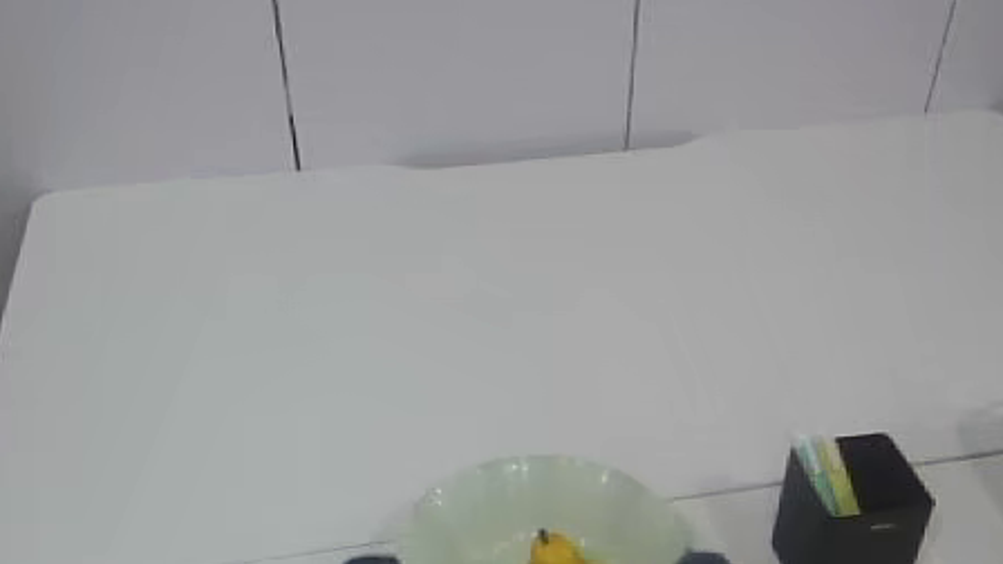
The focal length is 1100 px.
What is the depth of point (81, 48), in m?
1.17
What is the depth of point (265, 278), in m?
1.12
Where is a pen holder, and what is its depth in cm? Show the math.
Position in the image: (849, 560)
Edges: (773, 532), (929, 513)
Size in the image = sqrt((929 - 773)**2 + (532 - 513)**2) = 157 px
True size ~ 11.7 cm
Depth = focal length * true size / size in the image = 1100 * 11.7 / 157 = 82.0 cm
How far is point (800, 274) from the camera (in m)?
1.13
